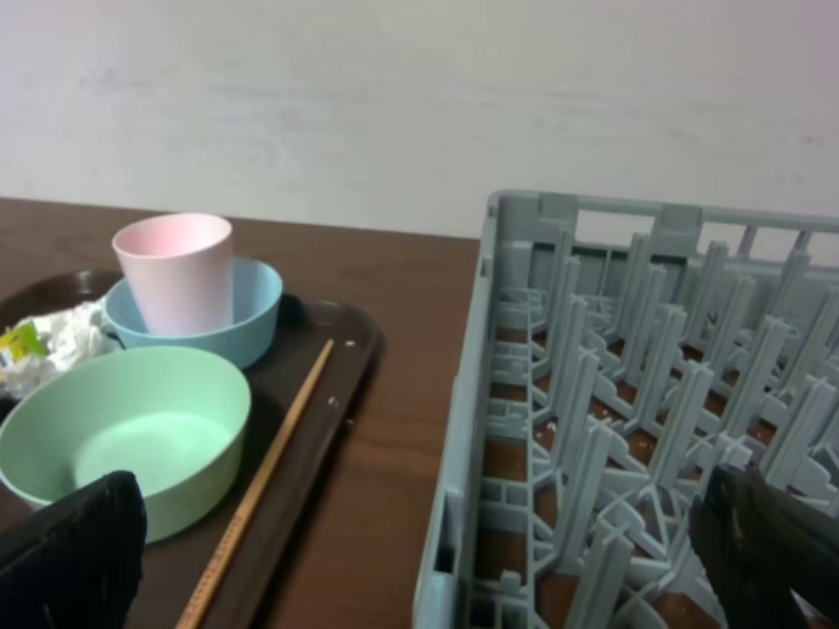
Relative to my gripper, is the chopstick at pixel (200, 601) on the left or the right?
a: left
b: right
a
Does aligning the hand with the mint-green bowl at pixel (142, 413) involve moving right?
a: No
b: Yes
a
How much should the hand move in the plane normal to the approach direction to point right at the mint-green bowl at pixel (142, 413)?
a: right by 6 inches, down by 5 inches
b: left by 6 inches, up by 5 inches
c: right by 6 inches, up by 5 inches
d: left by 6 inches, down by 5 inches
d
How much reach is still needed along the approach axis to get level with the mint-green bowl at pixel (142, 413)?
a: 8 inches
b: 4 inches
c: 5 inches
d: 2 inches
a
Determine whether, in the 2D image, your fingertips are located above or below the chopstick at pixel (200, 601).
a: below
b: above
b
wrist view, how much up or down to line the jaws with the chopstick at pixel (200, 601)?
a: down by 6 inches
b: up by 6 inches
a
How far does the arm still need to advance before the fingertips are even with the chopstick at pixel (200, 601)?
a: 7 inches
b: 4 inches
b
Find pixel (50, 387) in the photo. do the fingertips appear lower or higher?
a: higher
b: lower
b
